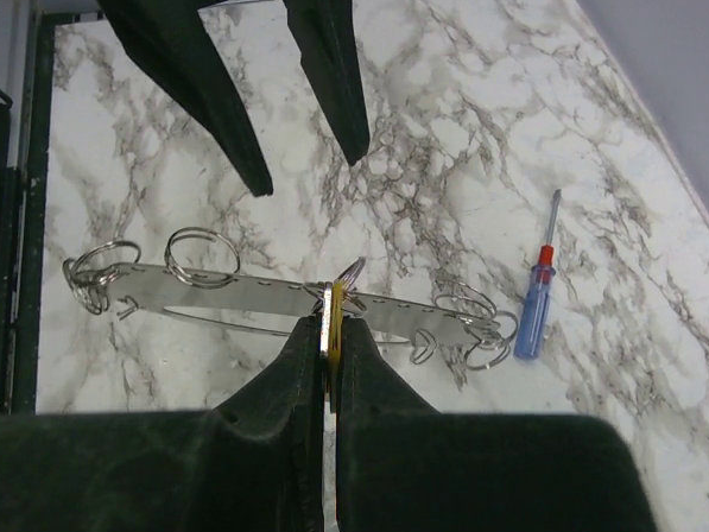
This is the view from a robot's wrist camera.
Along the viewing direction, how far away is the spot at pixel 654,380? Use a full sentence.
Along the camera's viewing axis, the spot at pixel 654,380 is 17.3 inches out.

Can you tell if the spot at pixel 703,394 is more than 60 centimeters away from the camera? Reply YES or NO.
NO

